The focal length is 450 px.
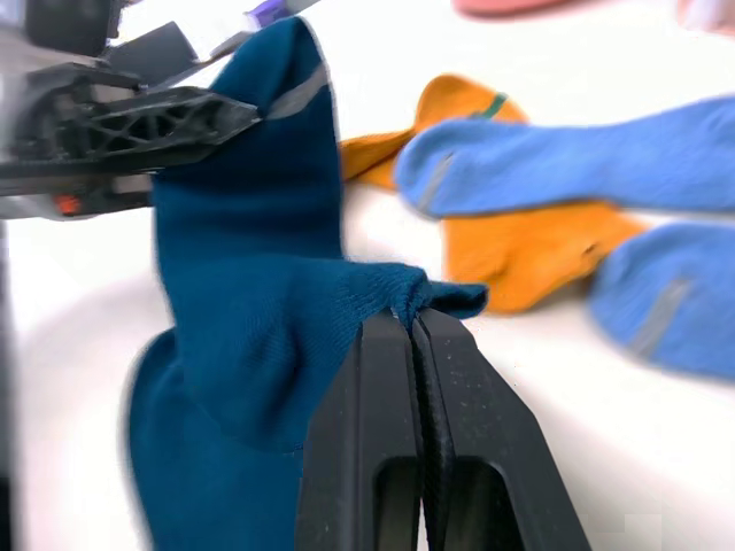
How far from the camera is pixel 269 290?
129 mm

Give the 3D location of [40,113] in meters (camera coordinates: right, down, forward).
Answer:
(-0.134, -0.066, 0.180)

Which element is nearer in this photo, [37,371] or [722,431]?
[722,431]

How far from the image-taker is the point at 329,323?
114 millimetres

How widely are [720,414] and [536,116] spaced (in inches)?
8.72

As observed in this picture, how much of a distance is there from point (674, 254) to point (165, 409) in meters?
0.255

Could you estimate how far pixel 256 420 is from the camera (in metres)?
0.126

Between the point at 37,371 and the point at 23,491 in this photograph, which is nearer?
the point at 23,491

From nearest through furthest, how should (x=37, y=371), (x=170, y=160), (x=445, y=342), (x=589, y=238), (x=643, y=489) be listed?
1. (x=445, y=342)
2. (x=643, y=489)
3. (x=170, y=160)
4. (x=589, y=238)
5. (x=37, y=371)

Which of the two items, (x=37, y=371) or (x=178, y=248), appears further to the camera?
(x=37, y=371)

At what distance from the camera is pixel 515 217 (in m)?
0.250

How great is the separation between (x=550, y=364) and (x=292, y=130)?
145 millimetres

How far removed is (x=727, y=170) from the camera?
0.222 meters

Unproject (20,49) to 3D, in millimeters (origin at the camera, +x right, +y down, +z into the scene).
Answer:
(-144, -93, 182)

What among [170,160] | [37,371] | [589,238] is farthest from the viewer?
[37,371]

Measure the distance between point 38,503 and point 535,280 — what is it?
0.269 metres

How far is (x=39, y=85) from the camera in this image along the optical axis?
179 millimetres

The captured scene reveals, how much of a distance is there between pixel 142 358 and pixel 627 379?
245mm

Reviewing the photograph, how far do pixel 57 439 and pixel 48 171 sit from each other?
16.0cm

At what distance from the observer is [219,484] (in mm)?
194

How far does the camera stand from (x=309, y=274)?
124mm

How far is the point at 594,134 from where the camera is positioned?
0.269 metres

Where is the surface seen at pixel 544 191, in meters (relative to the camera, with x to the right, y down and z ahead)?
(0.100, -0.047, 0.251)
